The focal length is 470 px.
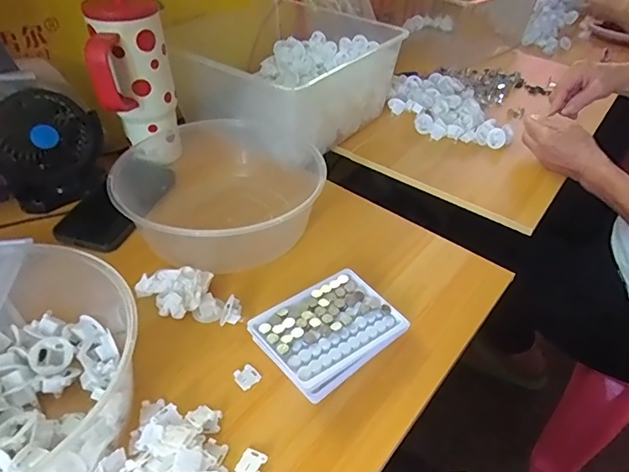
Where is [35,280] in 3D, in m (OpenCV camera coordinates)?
(-0.275, 0.045, 0.494)

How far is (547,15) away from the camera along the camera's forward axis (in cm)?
140.6

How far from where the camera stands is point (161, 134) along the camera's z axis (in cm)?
68.4

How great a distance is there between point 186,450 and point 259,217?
1.008 feet

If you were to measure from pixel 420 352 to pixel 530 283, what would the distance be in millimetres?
356

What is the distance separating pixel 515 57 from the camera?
1102mm

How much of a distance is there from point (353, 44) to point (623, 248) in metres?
0.53

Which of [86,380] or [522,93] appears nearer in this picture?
[86,380]

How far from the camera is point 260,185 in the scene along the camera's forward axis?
665mm

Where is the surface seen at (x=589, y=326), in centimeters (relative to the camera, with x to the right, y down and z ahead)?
(42.2, 13.8, 69.0)

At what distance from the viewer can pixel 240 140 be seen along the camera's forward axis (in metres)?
0.68

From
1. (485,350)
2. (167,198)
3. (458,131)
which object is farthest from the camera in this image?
(485,350)

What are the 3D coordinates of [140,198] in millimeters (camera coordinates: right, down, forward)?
(-206, -45, 585)

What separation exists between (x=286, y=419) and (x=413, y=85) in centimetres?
67.8

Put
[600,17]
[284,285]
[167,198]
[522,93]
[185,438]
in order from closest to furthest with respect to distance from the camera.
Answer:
1. [185,438]
2. [284,285]
3. [167,198]
4. [522,93]
5. [600,17]

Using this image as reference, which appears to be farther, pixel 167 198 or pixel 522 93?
pixel 522 93

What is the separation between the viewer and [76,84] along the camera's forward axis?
66.7cm

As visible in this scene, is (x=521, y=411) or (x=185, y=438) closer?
(x=185, y=438)

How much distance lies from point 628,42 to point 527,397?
1035 millimetres

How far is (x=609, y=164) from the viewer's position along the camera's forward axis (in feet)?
2.03

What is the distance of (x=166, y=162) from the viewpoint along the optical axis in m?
0.70

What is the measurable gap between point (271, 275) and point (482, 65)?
84.8 cm

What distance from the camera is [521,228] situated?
2.094ft
